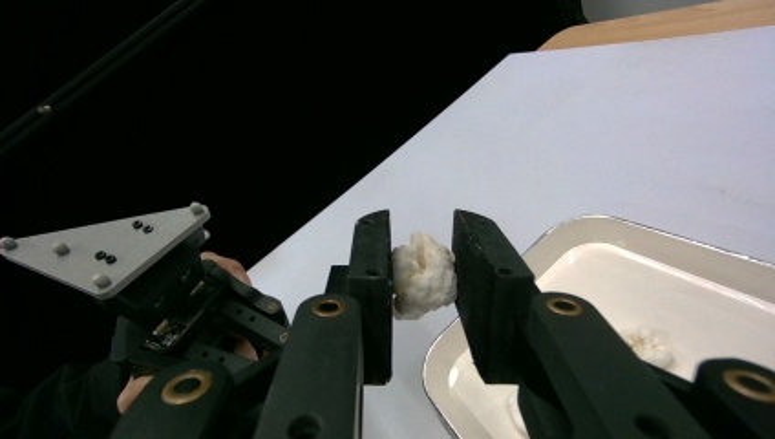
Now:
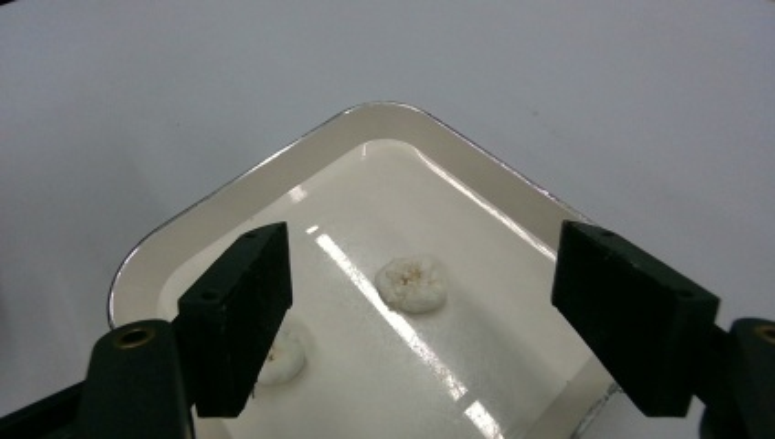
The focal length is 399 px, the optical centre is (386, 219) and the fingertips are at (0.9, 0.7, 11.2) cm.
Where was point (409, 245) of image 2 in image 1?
[627, 320]
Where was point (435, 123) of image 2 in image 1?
[624, 223]
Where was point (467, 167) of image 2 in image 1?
[661, 251]
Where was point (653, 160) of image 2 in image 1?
out of view
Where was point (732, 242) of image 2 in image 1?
out of view
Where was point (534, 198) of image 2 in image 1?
[736, 264]
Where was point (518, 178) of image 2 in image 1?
[712, 250]
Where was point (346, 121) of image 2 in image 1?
[550, 239]
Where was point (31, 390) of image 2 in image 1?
out of view
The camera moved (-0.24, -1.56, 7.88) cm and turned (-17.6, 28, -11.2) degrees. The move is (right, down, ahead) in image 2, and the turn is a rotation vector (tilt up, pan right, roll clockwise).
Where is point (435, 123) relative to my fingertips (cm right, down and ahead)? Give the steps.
Match in image 1: (624, 223)
Lens distortion: small, but the shift is too small to rely on once the turn is undone
Estimated depth ≈ 17.8 cm
Right of the camera = (x - centre x) · depth / focal length = (435 - 386) · 17.8 / 399 = 2.2 cm
Down from the camera = (y - centre y) · depth / focal length = (123 - 219) · 17.8 / 399 = -4.3 cm
Offset = (right, down, depth) - fingertips = (2.2, -4.3, 17.8) - (0.9, 0.7, 11.2) = (1.3, -5.0, 6.6) cm
Between the fingers? no
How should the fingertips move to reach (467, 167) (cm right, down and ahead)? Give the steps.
Match in image 1: (661, 251)
Lens distortion: small, but the shift is too small to rely on once the turn is undone
Estimated depth ≈ 17.3 cm
Right of the camera = (x - centre x) · depth / focal length = (467 - 386) · 17.3 / 399 = 3.5 cm
Down from the camera = (y - centre y) · depth / focal length = (167 - 219) · 17.3 / 399 = -2.3 cm
Offset = (right, down, depth) - fingertips = (3.5, -2.3, 17.3) - (0.9, 0.7, 11.2) = (2.6, -3.0, 6.1) cm
Between the fingers? no
